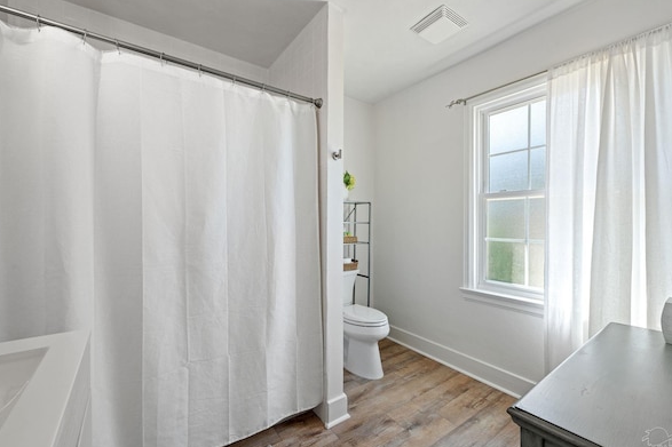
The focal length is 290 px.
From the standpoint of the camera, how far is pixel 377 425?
162 cm

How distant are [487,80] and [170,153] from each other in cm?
213

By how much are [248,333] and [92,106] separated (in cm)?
118

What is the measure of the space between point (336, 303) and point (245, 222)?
2.34ft

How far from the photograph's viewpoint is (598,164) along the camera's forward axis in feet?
4.84

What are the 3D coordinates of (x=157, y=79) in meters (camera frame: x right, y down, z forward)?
(-0.78, -0.63, 1.25)

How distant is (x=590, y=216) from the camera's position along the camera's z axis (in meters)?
1.54

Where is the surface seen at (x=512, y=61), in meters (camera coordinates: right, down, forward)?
(1.21, -1.11, 1.93)

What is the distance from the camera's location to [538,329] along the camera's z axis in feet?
5.89

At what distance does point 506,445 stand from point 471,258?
1.14 m

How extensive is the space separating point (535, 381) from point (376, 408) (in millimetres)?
1031

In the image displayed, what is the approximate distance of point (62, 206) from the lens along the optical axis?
3.45ft

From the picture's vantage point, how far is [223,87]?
55.1 inches

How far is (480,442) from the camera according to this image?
1.49 m

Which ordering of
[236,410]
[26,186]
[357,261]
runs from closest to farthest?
[26,186] < [236,410] < [357,261]

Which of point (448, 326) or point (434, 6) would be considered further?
point (448, 326)

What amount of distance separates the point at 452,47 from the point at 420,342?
7.80 feet

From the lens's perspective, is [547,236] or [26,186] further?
[547,236]

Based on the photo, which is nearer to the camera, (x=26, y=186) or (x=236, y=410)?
(x=26, y=186)

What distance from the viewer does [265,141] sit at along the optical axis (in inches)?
60.3

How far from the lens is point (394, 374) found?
217cm

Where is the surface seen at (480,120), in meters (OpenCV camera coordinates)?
(1.12, -0.80, 2.18)

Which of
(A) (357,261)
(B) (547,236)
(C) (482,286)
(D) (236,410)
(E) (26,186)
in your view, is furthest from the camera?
(A) (357,261)
